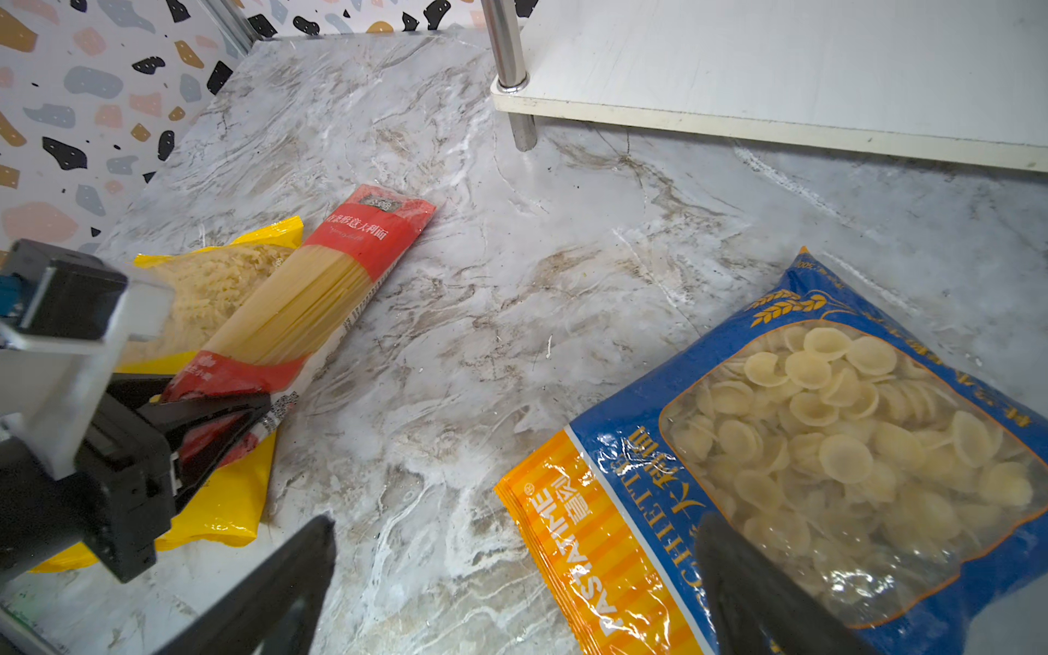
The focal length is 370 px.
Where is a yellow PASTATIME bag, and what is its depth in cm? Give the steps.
Pixel: (617, 603)
Edge pixels: (550, 589), (635, 538)
Apparent size = sqrt((635 - 550)**2 + (589 - 538)**2) = 99 px
Actual size ~ 5.9 cm
Distance from the camera = focal length * actual size / apparent size = 370 * 5.9 / 99 = 22.1 cm
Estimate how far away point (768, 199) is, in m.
0.310
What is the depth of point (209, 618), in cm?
6.2
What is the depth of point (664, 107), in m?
0.287
